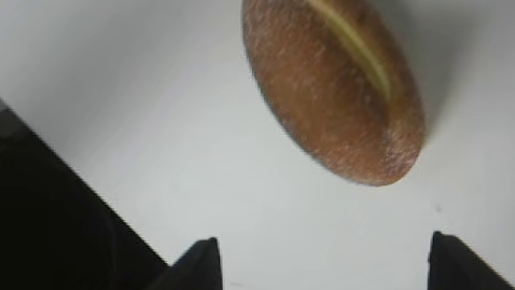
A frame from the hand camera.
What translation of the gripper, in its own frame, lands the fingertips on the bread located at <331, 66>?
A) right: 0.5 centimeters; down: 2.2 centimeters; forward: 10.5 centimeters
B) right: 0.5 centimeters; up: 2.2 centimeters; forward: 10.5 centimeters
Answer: B
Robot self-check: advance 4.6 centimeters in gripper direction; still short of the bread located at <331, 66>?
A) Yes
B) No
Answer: A
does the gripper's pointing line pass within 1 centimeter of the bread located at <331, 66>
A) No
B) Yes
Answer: A
